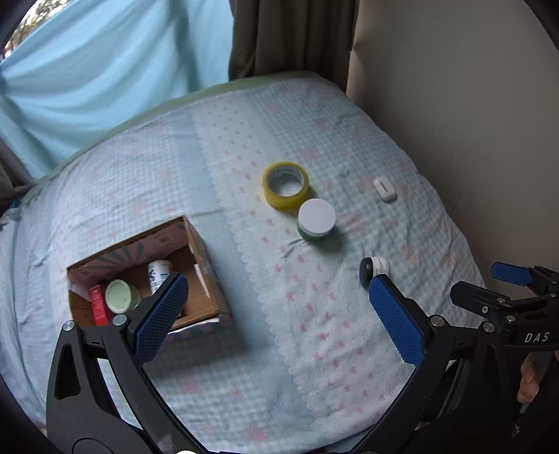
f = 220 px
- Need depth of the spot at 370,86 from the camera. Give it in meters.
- 0.700 m
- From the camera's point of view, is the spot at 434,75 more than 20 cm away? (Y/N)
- Y
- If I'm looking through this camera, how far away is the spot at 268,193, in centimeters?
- 42.1 cm
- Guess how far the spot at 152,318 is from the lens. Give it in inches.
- 2.8 in
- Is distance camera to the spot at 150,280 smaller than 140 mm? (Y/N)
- N
